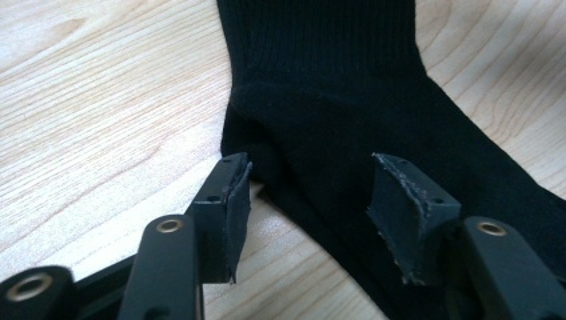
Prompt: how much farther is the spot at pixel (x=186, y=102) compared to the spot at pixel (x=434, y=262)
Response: approx. 6.0 cm

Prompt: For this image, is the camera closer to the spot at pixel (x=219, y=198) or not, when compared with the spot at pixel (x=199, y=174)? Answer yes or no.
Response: yes

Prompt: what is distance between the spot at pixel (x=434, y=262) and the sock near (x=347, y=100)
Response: approx. 6.9 cm

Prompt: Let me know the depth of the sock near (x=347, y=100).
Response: approx. 11.8 cm

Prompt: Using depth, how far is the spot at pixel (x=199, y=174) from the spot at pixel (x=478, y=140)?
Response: approx. 11.6 cm

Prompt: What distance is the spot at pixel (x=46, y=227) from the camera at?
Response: approx. 10.3 cm

